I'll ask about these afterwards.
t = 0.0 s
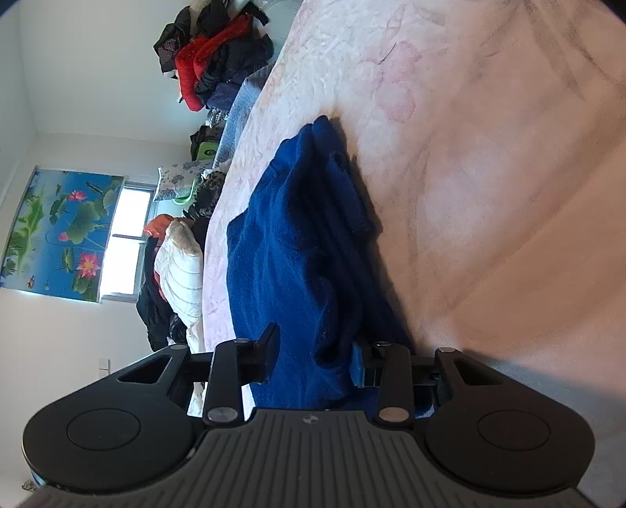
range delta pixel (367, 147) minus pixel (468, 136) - 7.4 centimetres
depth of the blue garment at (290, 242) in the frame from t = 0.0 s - 16.4 centimetres
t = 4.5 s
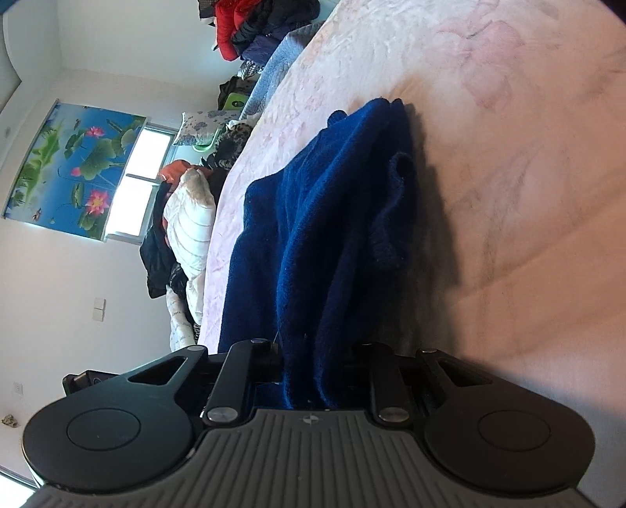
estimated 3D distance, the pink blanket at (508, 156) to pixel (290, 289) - 10.9 centimetres
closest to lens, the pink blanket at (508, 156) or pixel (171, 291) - the pink blanket at (508, 156)
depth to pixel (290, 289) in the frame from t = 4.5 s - 10.4 centimetres
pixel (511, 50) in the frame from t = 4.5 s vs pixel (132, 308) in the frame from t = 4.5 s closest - pixel (511, 50) in the frame from t = 4.5 s
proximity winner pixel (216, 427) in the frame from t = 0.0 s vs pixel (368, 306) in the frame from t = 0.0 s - pixel (216, 427) in the frame from t = 0.0 s
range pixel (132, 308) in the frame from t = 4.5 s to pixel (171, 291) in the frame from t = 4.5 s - 108.9 centimetres
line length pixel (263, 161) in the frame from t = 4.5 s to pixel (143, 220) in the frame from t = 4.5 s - 212.6 centimetres
